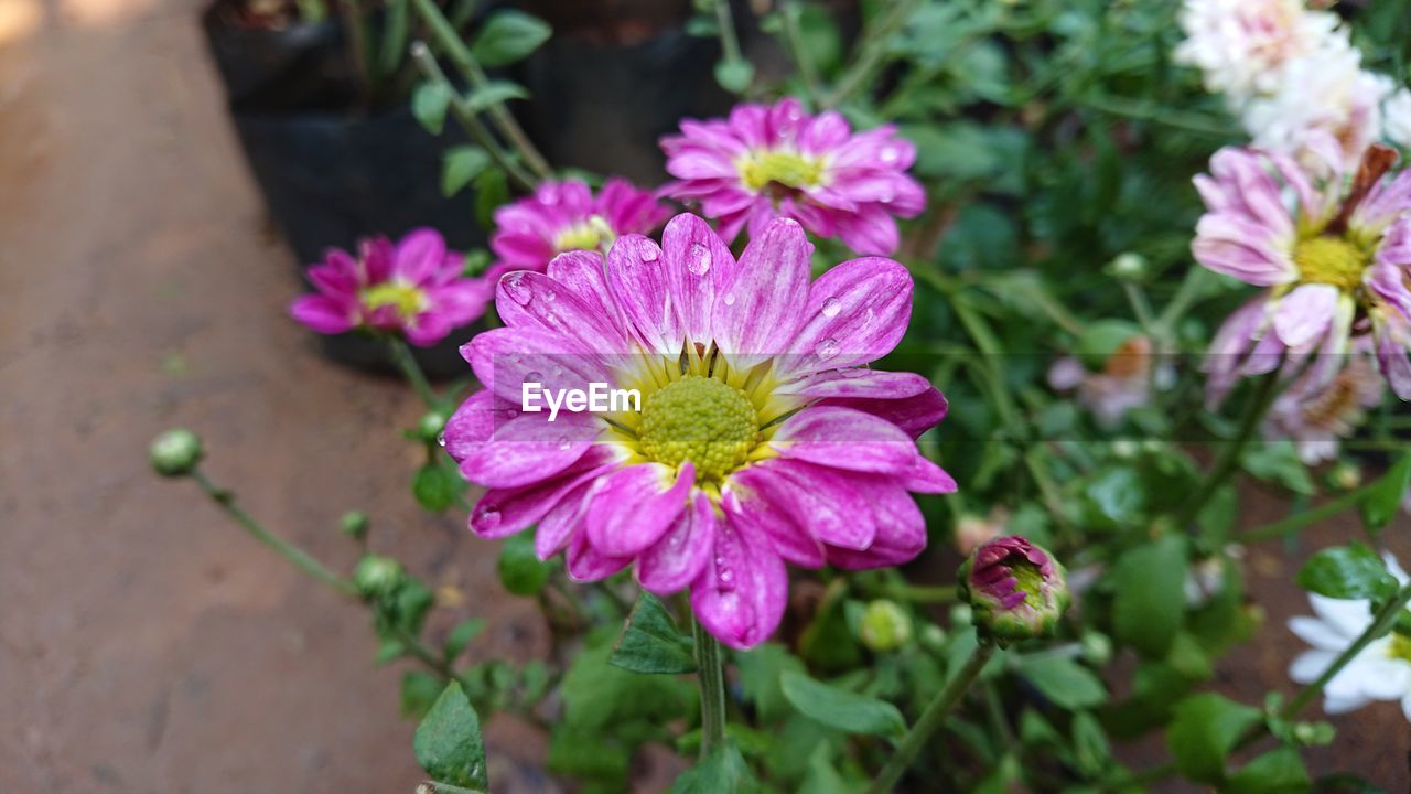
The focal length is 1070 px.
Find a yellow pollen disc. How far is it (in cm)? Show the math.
Pixel: (699, 426)
Endpoints: (643, 417), (758, 436)
Span in pixels = √((758 − 643)² + (436 − 417)²) = 117 px
Real span ≈ 1.5 cm
Depth = focal length × real span / span in pixels = 1070 × 1.5 / 117 = 13.7 cm
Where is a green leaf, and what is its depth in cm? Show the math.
Pixel: (841, 707)
Endpoints: (781, 683), (905, 729)
Span in pixels = √((905 − 781)² + (729 − 683)²) = 132 px
Real span ≈ 2.0 cm
Depth = focal length × real span / span in pixels = 1070 × 2.0 / 132 = 16.2 cm
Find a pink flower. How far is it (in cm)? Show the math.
Pixel: (704, 418)
Endpoints: (467, 401), (928, 427)
Span in pixels = √((928 − 467)² + (427 − 401)²) = 462 px
Real span ≈ 5.6 cm
Depth = focal length × real span / span in pixels = 1070 × 5.6 / 462 = 13.0 cm
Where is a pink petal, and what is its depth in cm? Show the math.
Pixel: (741, 588)
Endpoints: (741, 526), (741, 648)
Span in pixels = 648 − 526 = 122 px
Real span ≈ 1.4 cm
Depth = focal length × real span / span in pixels = 1070 × 1.4 / 122 = 12.3 cm
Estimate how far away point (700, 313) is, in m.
0.135
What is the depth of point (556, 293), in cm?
13.1
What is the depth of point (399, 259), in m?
0.231
